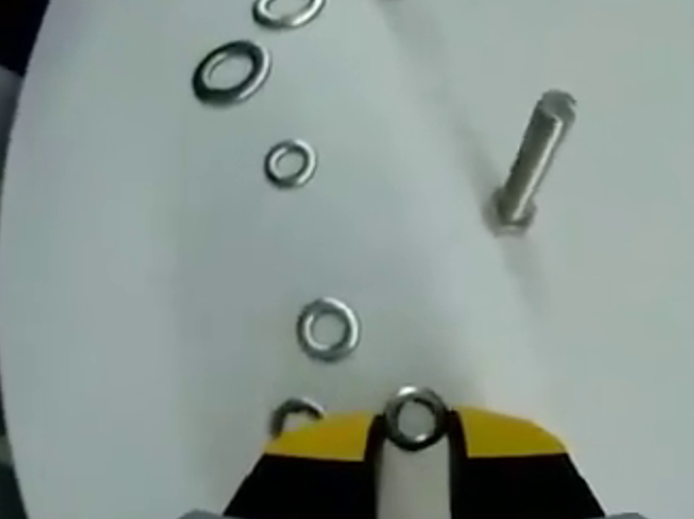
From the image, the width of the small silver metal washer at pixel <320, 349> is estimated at 2.0 centimetres.
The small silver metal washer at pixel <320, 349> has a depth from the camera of 13.2 centimetres.
